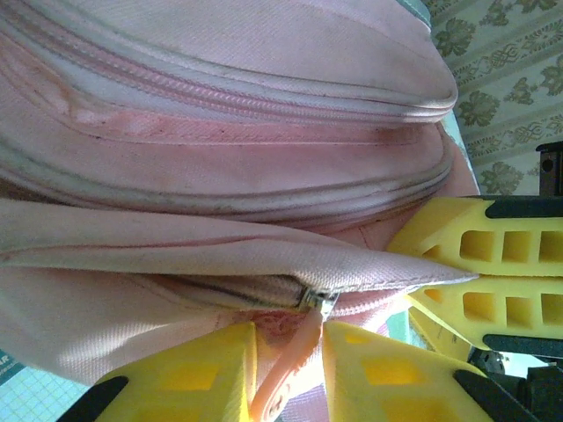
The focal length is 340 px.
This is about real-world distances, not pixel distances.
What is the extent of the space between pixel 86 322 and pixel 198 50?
0.090 metres

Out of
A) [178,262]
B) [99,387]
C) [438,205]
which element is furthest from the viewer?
[438,205]

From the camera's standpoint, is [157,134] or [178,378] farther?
[157,134]

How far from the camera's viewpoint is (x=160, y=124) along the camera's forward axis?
0.367 ft

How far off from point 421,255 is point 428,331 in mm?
358

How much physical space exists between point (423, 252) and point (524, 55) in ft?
2.085

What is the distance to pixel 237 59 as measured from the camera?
109 mm

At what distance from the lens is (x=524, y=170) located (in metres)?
0.619

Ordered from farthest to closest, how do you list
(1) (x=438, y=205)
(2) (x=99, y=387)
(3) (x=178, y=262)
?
1. (1) (x=438, y=205)
2. (3) (x=178, y=262)
3. (2) (x=99, y=387)

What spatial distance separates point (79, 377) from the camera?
0.102 meters

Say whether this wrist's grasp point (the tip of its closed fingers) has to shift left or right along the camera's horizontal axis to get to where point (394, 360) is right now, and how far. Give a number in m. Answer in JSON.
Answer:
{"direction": "right", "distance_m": 0.021}

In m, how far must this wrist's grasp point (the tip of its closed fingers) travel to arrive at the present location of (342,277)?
0.022

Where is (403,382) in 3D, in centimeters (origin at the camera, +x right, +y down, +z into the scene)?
(2.5, 3.6, 7.0)

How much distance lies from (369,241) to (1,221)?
117 mm

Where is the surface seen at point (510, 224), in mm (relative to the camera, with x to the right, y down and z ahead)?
(75, 4, 112)

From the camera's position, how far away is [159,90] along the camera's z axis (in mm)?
106

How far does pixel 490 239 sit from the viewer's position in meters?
0.116

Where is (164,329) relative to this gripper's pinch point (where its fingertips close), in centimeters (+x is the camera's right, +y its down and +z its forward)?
(-4.0, 0.3, 1.4)

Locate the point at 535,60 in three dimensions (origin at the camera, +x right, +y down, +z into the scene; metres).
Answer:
(0.416, -0.251, 0.562)

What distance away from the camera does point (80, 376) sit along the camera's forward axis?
0.334 feet

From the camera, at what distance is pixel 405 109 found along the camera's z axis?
14.4 centimetres

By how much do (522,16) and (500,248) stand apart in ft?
2.094

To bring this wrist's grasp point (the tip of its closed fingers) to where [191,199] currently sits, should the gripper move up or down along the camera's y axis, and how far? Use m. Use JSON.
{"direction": "up", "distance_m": 0.038}

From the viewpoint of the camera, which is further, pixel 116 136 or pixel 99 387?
pixel 116 136

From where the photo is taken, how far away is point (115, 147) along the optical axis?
10.8 cm

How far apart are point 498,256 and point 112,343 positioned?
0.127 meters
